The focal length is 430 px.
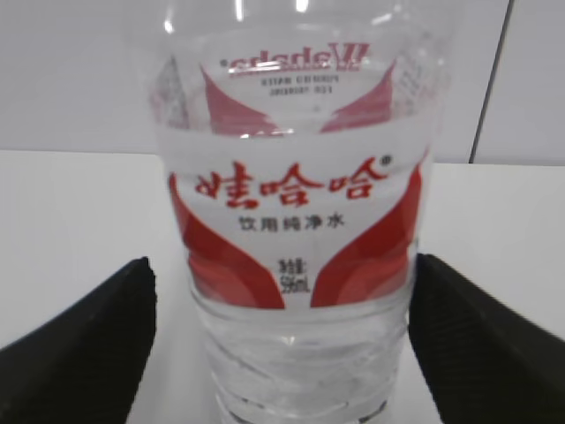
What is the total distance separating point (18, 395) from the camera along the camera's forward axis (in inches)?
2.48

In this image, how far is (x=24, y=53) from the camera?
314 millimetres

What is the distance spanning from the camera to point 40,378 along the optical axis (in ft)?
0.223

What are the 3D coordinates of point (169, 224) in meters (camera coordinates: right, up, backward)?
(-0.074, -0.019, -0.280)

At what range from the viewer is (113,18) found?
0.959ft

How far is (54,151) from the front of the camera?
0.361 m

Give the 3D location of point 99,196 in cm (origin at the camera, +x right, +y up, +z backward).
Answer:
(-13.1, 0.0, -30.8)

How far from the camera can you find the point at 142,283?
11.0 centimetres

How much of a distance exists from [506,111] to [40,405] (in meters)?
0.328

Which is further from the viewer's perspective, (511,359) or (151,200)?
(151,200)

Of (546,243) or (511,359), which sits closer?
(511,359)

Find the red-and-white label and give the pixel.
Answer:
(296,222)

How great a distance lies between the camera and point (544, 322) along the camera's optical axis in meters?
0.205

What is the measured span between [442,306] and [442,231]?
0.172 meters

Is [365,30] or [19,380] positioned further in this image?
[365,30]

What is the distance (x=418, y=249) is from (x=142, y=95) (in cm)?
22.5

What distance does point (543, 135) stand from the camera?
322 mm

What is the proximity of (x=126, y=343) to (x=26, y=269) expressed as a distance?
7.44 inches
